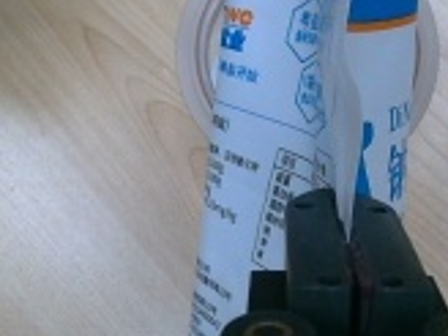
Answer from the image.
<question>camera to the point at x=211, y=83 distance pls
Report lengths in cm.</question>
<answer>About 18.5 centimeters.</answer>
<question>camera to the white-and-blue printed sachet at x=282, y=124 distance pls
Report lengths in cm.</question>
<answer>About 13.2 centimeters.</answer>
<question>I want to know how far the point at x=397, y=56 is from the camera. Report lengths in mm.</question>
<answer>About 125 millimeters.</answer>
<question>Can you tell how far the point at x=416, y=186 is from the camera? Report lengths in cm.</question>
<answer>About 26.2 centimeters.</answer>
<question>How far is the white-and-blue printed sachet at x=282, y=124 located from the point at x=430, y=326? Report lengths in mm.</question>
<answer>About 68 millimeters.</answer>
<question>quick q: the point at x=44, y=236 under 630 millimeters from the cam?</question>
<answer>Yes.</answer>
